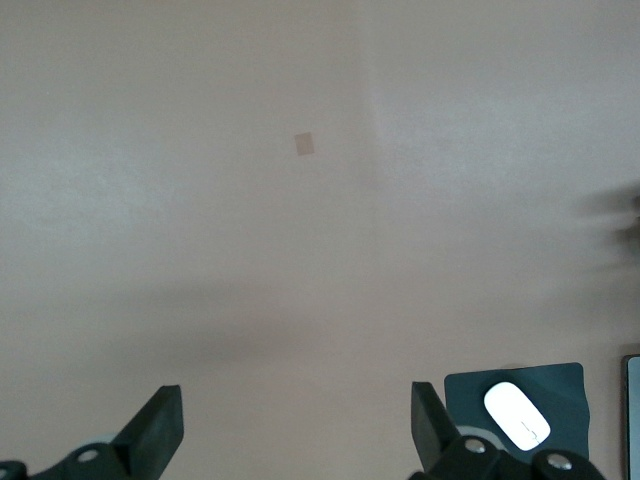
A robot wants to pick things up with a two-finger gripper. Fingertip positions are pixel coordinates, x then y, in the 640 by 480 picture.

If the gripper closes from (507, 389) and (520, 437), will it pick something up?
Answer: No

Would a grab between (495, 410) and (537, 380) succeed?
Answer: No

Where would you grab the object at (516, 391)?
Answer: [[490, 426], [532, 393]]

